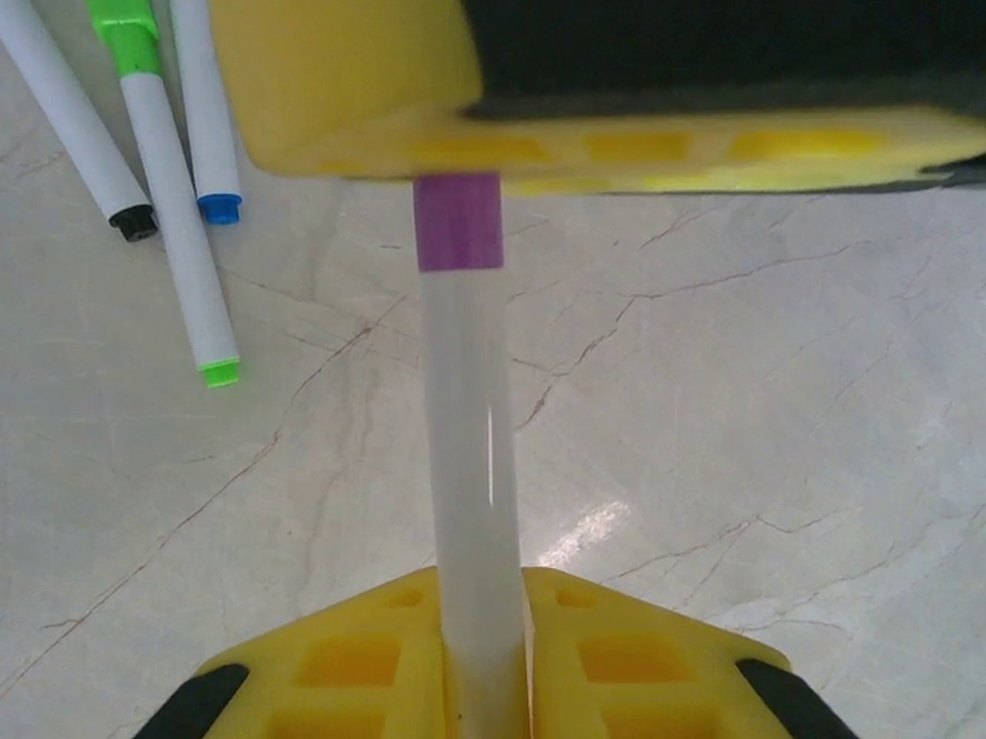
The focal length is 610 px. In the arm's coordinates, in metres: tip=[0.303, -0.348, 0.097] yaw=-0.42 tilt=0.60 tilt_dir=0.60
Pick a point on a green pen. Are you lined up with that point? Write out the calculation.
Green pen: pixel (125, 23)
Where the gripper would land if it went straight down: (393, 515)
Gap right in the picture ≈ -0.063 m
Gap up in the picture ≈ 0.116 m
Picture right, in the arm's axes = (cos(yaw), sin(yaw)) = (cos(-0.42), sin(-0.42)) = (0.913, -0.408)
Picture up, in the arm's axes = (-sin(yaw), cos(yaw)) = (0.408, 0.913)
Move = gap right · picture right + gap up · picture up = -0.063 · (0.913, -0.408) + 0.116 · (0.408, 0.913) = (-0.010, 0.132) m
New position = tip + move = (0.303, -0.348) + (-0.010, 0.132) = (0.293, -0.216) m
Length of the move = √((-0.010)² + 0.132²) = 0.132 m
Lined up (within 0.02 m)? 0.132 ≥ 0.02, so no
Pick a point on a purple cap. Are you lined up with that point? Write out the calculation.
Purple cap: pixel (456, 207)
Where the gripper would land if it went straight down: (393, 515)
Gap right in the picture ≈ -0.015 m, ignoring height (the point only appears right of the landing spot because of the viewpoint)
Gap up in the picture ≈ 0.049 m
Picture right, in the arm's axes = (cos(yaw), sin(yaw)) = (cos(-0.42), sin(-0.42)) = (0.913, -0.408)
Picture up, in the arm's axes = (-sin(yaw), cos(yaw)) = (0.408, 0.913)
Move = gap right · picture right + gap up · picture up = -0.015 · (0.913, -0.408) + 0.049 · (0.408, 0.913) = (0.006, 0.051) m
New position = tip + move = (0.303, -0.348) + (0.006, 0.051) = (0.309, -0.297) m
Length of the move = √(0.006² + 0.051²) = 0.051 m
Lined up (within 0.02 m)? 0.051 ≥ 0.02, so no
